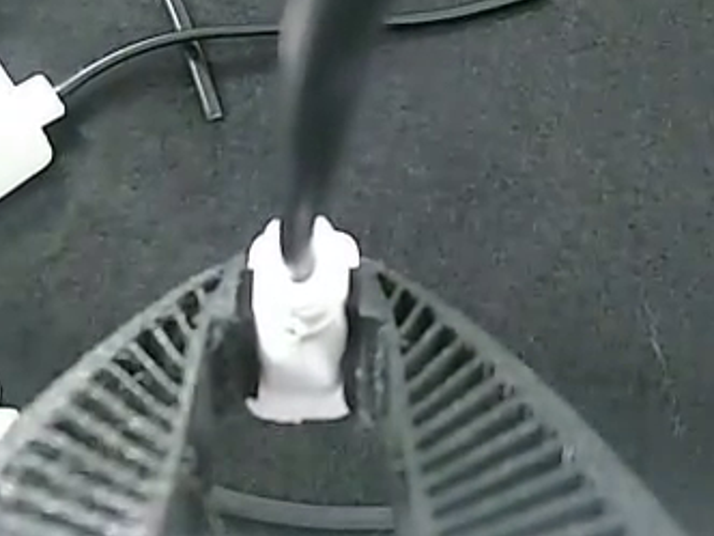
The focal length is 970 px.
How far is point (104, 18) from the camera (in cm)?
25.5
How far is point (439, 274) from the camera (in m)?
0.221
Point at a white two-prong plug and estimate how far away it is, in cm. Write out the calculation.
Pixel: (295, 345)
Edges: (254, 319), (345, 319)
Apparent span = 345 - 254 = 91 px
Physical span ≈ 1.1 cm
Distance = focal length · physical span / apparent span = 970 · 1.1 / 91 = 11.7 cm
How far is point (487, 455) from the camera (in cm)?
9.4
